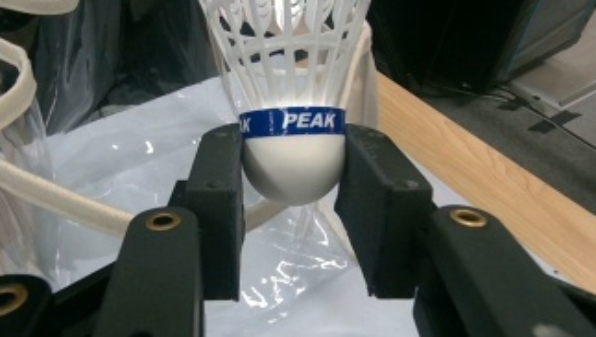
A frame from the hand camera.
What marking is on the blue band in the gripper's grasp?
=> White lettering reading PEAK
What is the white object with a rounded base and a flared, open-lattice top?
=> A shuttlecock
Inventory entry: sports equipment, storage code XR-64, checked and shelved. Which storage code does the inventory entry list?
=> The inventory entry lists storage code XR-64.
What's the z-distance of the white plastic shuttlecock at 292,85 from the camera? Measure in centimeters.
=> 10.0 cm
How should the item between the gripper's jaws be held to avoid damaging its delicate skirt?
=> Grip it gently by the rounded base
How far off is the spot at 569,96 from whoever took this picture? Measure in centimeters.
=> 168.0 cm
